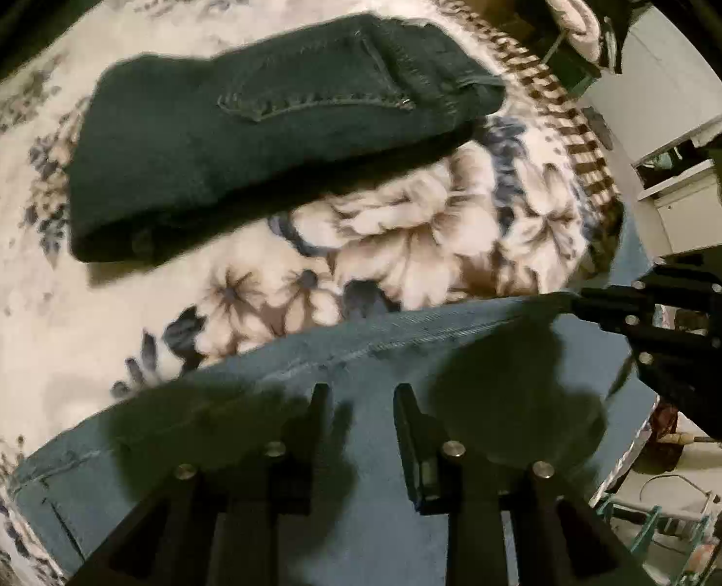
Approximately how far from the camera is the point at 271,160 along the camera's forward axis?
146mm

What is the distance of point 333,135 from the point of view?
0.500 feet

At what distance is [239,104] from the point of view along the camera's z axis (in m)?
0.13

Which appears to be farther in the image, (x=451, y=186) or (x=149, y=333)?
(x=451, y=186)

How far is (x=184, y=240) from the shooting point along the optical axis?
0.498 ft

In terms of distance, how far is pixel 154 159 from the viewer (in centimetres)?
11.9

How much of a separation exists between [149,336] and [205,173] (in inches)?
3.78

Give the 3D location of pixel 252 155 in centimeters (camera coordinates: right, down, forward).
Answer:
(-5.8, -7.4, 13.9)

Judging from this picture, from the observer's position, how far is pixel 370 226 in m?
0.18

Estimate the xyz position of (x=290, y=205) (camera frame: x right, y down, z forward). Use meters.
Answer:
(-0.042, -0.054, 0.172)

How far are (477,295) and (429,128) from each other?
0.12 meters

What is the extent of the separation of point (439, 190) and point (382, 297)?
3.54 inches

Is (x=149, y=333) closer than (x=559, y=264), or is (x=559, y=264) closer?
(x=149, y=333)

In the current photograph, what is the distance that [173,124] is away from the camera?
0.12 meters

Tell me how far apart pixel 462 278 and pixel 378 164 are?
0.307 ft

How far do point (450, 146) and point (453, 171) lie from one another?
2.2 cm

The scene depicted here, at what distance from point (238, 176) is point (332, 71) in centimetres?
8.9

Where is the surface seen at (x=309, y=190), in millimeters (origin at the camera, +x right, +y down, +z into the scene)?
(-32, -64, 175)

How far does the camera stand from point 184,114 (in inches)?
4.87

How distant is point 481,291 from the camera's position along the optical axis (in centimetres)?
19.1
